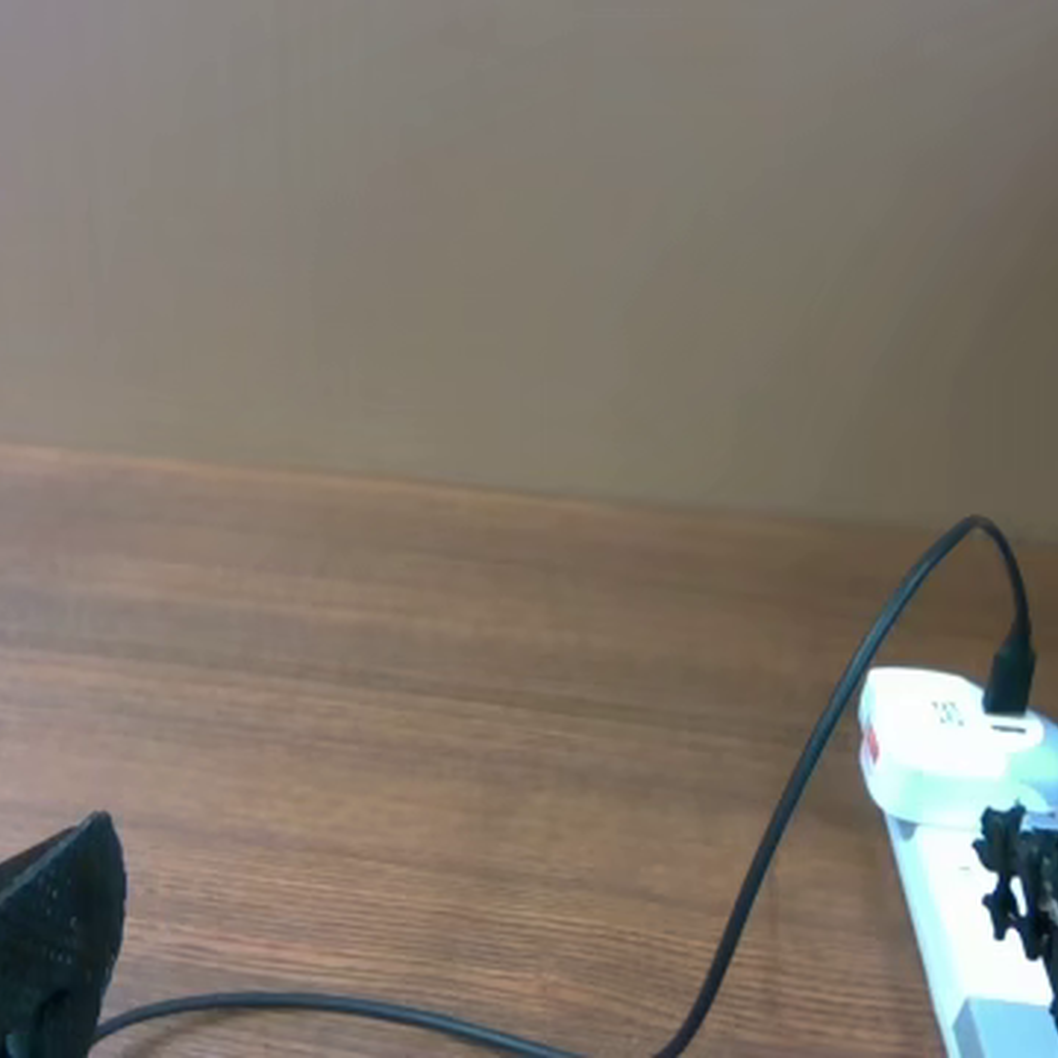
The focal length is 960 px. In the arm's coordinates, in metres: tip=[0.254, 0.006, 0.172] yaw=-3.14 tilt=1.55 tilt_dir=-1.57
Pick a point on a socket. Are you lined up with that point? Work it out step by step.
Socket: at (962, 794)
Where the gripper would land if it went straight down: below the picture
Offset right in the picture ≈ 0.143 m
Offset up in the picture ≈ 0.189 m
Picture right, in the arm's axes = (cos(yaw), sin(yaw)) = (cos(-3.14), sin(-3.14)) = (-1.000, -0.002)
Picture up, in the arm's axes = (-sin(yaw), cos(yaw)) = (0.002, -1.000)
Move = offset right * picture right + offset up * picture up = 0.143 * (-1.000, -0.002) + 0.189 * (0.002, -1.000) = (-0.143, -0.189) m
Goal = tip + move = (0.254, 0.006) + (-0.143, -0.189) = (0.111, -0.183) m
Distance to move = sqrt((-0.143)^2 + (-0.189)^2) = 0.237 m
Lined up (within 0.02 m)? 0.237 >= 0.02, so no
